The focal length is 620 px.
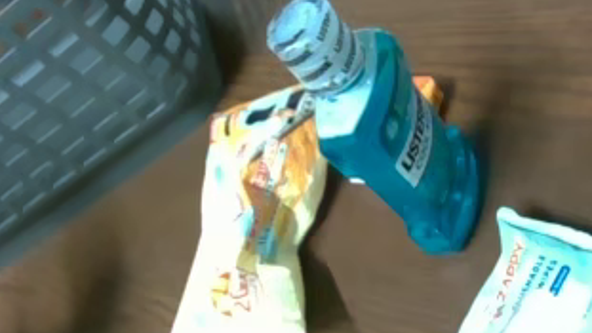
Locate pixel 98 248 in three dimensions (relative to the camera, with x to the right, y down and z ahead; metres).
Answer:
(-0.169, 0.072, 0.561)

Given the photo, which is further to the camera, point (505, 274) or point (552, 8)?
point (552, 8)

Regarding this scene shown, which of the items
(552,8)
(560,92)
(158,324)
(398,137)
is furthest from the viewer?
(158,324)

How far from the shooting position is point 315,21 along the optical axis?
25.6 cm

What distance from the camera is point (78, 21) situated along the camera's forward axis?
45.3cm

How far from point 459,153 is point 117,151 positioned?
12.40 inches

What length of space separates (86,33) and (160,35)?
5.8 cm

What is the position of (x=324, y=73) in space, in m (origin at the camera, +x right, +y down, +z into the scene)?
(0.013, -0.039, 0.266)

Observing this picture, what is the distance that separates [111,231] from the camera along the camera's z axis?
56.3 centimetres

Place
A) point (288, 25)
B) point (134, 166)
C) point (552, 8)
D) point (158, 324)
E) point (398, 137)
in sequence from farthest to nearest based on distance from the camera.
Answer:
1. point (134, 166)
2. point (158, 324)
3. point (552, 8)
4. point (398, 137)
5. point (288, 25)

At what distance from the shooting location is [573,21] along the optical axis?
39.3 centimetres

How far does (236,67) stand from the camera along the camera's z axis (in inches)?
22.89

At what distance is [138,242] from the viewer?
0.535 metres

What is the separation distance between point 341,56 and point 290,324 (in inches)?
6.60

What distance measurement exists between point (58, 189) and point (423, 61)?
0.330 metres

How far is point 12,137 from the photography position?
1.652 ft

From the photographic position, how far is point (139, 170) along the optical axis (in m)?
0.578

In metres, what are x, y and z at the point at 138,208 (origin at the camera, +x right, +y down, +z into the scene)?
(-0.134, 0.037, 0.559)

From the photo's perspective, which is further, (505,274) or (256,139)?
(256,139)

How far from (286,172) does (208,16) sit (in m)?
0.300

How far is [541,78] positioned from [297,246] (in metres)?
0.192

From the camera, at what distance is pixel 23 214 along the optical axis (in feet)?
1.874
